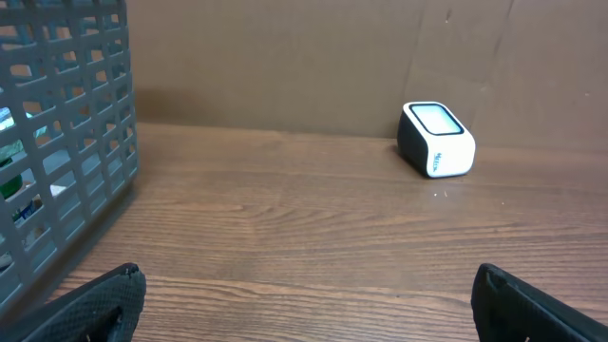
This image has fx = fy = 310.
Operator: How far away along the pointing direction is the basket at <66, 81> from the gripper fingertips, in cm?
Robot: 17.9cm
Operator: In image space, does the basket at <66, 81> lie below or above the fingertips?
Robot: above
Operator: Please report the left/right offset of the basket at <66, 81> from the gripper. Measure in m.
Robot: 0.189m left
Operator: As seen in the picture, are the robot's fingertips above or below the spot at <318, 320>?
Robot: above
